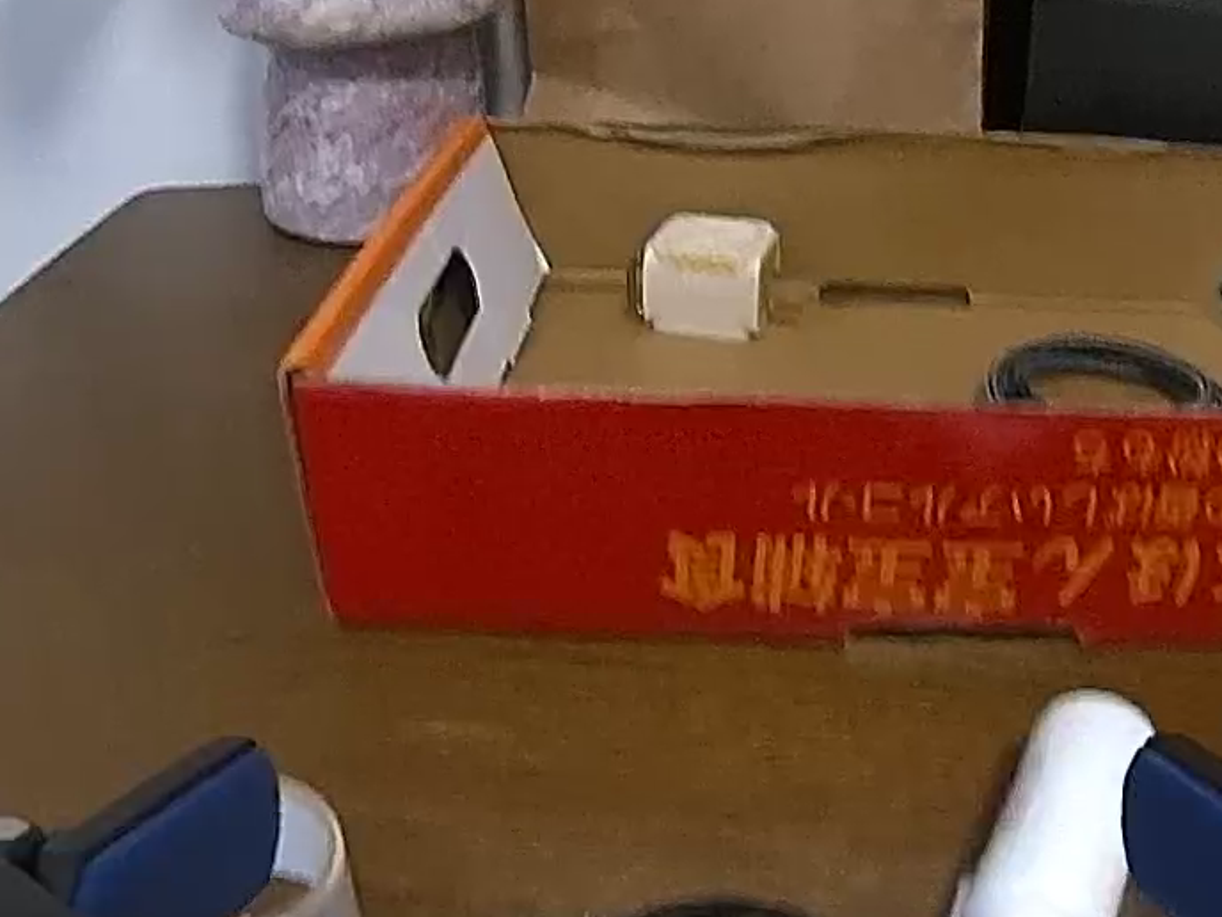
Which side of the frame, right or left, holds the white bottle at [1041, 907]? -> right
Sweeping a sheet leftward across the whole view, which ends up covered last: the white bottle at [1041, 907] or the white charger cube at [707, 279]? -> the white charger cube
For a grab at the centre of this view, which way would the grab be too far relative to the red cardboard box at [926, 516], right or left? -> left
